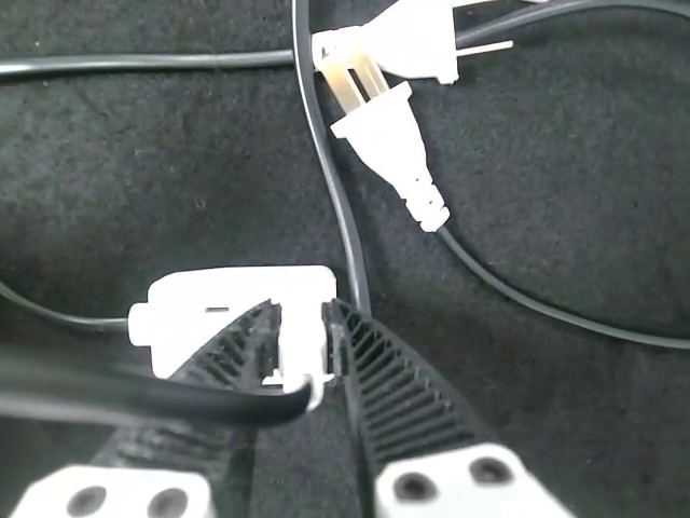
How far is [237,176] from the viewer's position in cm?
14.1

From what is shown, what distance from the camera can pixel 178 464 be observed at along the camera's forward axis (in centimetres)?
7.8

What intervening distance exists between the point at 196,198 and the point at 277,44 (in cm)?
4.9

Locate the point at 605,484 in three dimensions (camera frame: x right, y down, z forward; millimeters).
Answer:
(80, 69, 147)

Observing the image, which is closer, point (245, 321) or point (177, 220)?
point (245, 321)

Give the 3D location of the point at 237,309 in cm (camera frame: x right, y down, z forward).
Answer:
(-2.7, 1.5, 13.1)

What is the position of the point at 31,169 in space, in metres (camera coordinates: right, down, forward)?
(-0.089, -0.024, 0.142)

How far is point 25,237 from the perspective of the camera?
144 millimetres

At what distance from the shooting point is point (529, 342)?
0.143 m

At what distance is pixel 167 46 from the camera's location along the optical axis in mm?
138

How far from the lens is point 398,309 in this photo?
0.143 metres

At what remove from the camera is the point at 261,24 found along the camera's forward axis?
0.137 m

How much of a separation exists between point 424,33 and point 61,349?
0.448ft

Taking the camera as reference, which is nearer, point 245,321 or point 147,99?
point 245,321

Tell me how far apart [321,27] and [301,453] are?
124 mm

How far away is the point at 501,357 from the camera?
0.144 meters

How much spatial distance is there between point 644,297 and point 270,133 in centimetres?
11.7

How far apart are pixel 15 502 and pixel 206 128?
0.131m

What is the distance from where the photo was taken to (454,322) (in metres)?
0.143

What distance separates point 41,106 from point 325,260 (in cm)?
9.2
